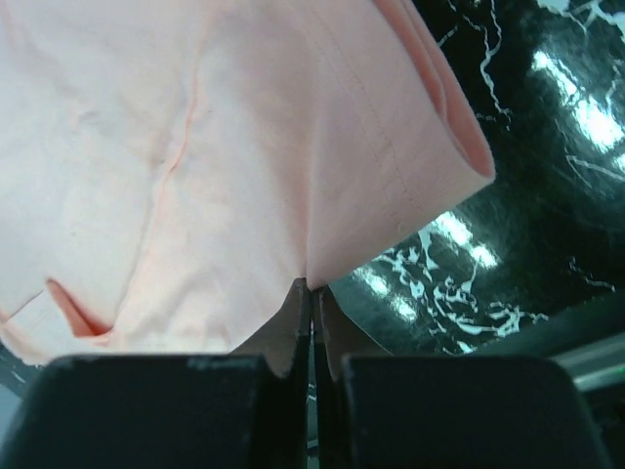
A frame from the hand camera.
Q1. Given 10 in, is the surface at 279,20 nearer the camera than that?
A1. yes

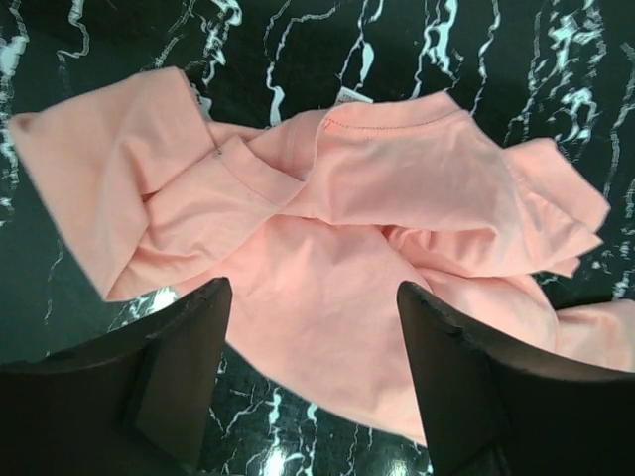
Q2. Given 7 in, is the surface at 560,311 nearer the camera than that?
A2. no

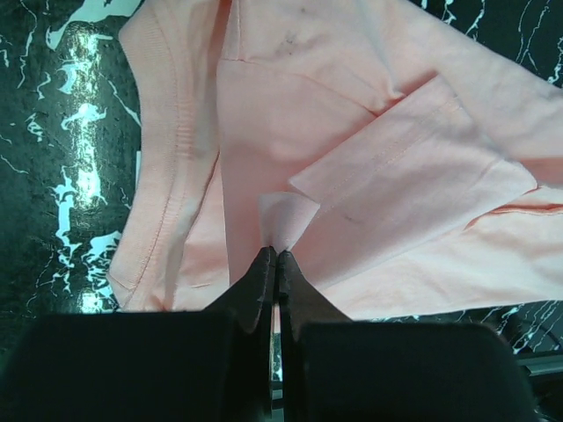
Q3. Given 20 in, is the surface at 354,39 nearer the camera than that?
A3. yes

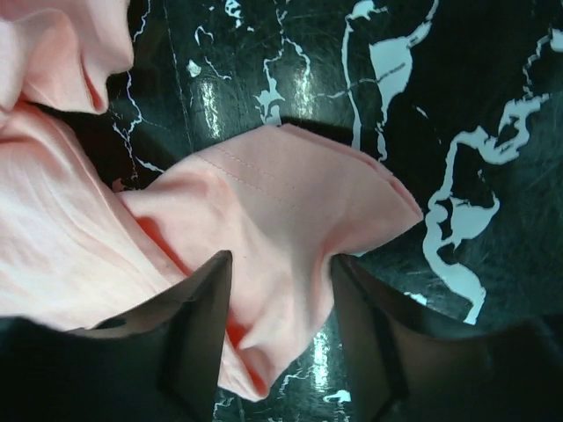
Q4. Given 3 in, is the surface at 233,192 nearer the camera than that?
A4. no

